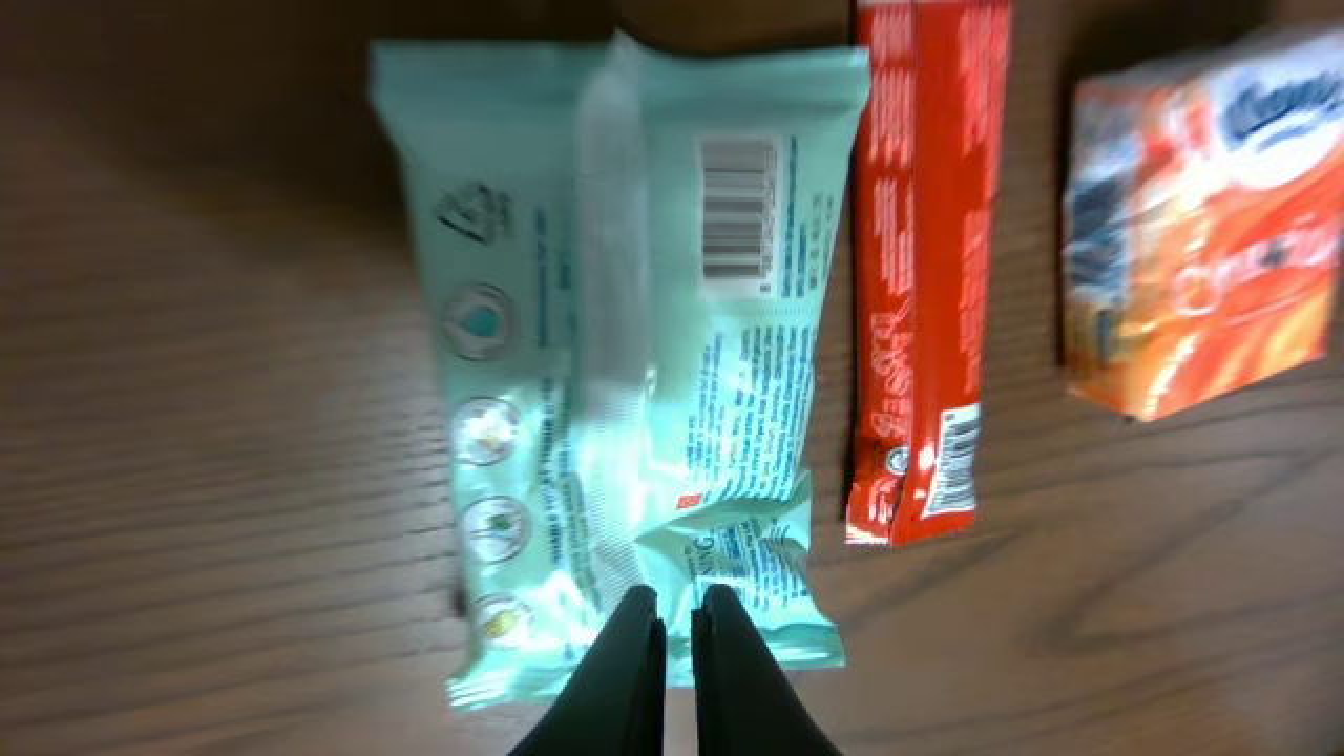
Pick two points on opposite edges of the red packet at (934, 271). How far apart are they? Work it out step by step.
Real size: about 2.7 cm
Edge pixels: (857, 270), (985, 273)
Size in pixels = sqrt((985 - 857)^2 + (273 - 270)^2) = 128 px
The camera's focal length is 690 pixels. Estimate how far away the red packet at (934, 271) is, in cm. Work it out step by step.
Distance = focal length * real size / size in pixels = 690 * 2.7 / 128 = 14.6 cm
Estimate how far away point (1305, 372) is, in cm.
19.6
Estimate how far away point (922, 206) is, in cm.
13.7
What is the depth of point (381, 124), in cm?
11.7
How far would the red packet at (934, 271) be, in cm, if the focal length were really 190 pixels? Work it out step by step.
Distance = focal length * real size / size in pixels = 190 * 2.7 / 128 = 4.0 cm
